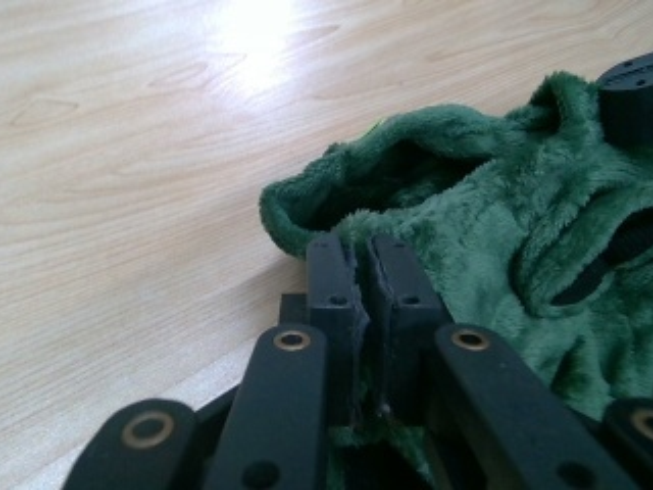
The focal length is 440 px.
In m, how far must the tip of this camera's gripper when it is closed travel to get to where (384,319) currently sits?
0.033

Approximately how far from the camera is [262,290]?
0.186m

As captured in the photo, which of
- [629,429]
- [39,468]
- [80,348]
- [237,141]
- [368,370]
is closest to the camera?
[629,429]

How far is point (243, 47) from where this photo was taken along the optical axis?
0.266 meters

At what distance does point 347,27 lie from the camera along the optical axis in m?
0.296

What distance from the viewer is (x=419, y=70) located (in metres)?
0.285

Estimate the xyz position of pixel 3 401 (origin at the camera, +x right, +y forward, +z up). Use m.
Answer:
(-0.111, 0.147, -0.054)

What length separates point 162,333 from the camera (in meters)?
0.168

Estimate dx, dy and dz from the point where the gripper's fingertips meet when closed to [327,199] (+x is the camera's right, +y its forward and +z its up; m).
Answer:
(-0.005, 0.042, 0.024)

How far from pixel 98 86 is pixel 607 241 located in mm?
241

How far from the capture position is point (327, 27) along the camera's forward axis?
29.1 cm

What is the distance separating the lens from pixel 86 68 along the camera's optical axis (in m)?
0.234

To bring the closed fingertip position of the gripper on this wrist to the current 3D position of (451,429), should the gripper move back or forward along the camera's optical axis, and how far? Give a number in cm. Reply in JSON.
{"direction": "back", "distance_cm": 4.5}

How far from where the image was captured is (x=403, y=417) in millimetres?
82

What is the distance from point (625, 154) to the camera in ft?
0.513

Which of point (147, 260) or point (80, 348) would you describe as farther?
point (147, 260)

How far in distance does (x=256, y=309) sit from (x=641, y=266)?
0.140 m

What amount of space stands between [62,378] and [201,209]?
0.088 metres

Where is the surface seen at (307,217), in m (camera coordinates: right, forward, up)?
(-0.007, 0.160, 0.010)

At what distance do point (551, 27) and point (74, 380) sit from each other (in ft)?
1.272

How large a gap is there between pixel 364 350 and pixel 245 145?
0.526 feet

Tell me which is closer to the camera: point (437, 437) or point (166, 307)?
point (437, 437)

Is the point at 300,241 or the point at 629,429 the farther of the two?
the point at 300,241

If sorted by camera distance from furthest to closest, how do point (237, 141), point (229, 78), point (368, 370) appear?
point (229, 78), point (237, 141), point (368, 370)

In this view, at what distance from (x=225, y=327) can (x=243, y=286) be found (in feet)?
0.063

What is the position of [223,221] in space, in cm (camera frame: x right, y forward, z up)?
(-4.7, 20.0, 1.1)

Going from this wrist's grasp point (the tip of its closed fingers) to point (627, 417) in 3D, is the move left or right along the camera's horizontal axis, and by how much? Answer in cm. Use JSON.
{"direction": "right", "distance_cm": 3.4}
